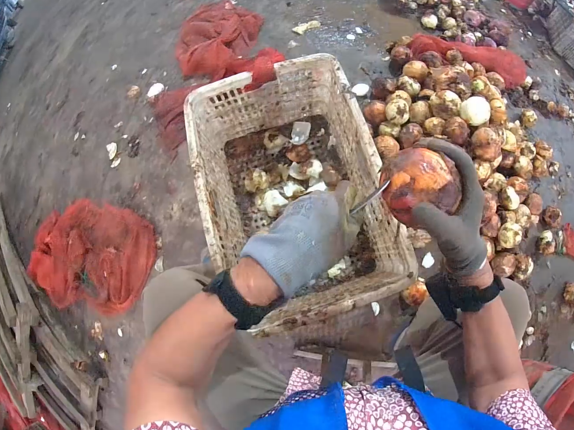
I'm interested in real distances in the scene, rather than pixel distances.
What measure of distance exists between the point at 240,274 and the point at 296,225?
0.074 meters

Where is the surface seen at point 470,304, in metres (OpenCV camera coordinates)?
(0.224, 0.115, 0.267)

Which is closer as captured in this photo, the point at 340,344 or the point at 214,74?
the point at 340,344

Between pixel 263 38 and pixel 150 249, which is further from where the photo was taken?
pixel 263 38

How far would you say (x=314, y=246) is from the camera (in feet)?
0.843

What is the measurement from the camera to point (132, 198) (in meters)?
0.830

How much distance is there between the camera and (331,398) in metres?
0.236

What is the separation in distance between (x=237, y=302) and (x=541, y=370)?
3.022 feet

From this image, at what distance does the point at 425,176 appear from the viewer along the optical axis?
0.237m

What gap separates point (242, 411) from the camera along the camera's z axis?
282mm

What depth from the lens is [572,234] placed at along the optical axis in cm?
59.9

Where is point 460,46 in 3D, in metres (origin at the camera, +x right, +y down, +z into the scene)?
(0.620, -0.651, 0.714)

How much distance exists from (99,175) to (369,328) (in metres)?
1.087

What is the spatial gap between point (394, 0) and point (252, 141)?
2.989 ft

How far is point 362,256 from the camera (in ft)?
2.280

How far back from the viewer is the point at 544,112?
71.2 cm

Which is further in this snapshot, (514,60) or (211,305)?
(514,60)

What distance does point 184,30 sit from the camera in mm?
936

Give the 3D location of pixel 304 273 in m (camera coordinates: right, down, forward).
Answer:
(0.015, 0.055, 0.253)

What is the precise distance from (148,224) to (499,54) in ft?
4.702

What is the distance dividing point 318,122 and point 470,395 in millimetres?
768
